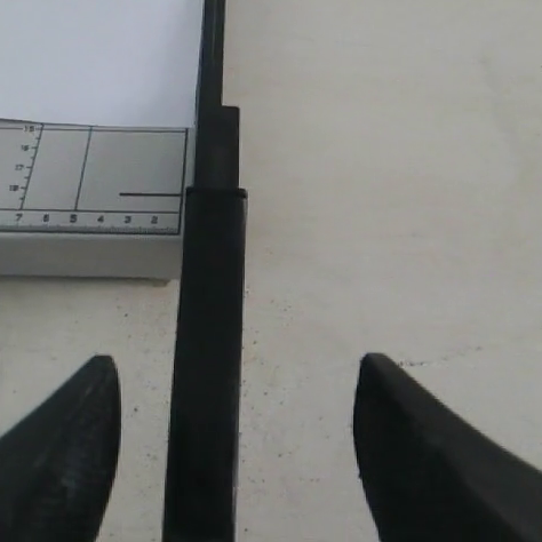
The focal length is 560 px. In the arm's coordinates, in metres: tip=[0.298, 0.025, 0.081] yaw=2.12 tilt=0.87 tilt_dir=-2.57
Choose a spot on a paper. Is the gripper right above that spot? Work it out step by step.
Paper: at (73, 58)
Going straight down, the gripper lands at: (238, 393)
Gap right in the picture ≈ -0.076 m
Gap up in the picture ≈ 0.166 m
Picture right, in the arm's axes = (cos(yaw), sin(yaw)) = (cos(2.12), sin(2.12)) = (-0.522, 0.853)
Picture up, in the arm's axes = (-sin(yaw), cos(yaw)) = (-0.853, -0.522)
Move = gap right · picture right + gap up · picture up = -0.076 · (-0.522, 0.853) + 0.166 · (-0.853, -0.522) = (-0.102, -0.151) m
Target = tip + move = (0.298, 0.025) + (-0.102, -0.151) = (0.196, -0.126) m
Distance to move = √((-0.102)² + (-0.151)²) = 0.182 m
Lined up (within 0.02 m)? 0.182 ≥ 0.02, so no
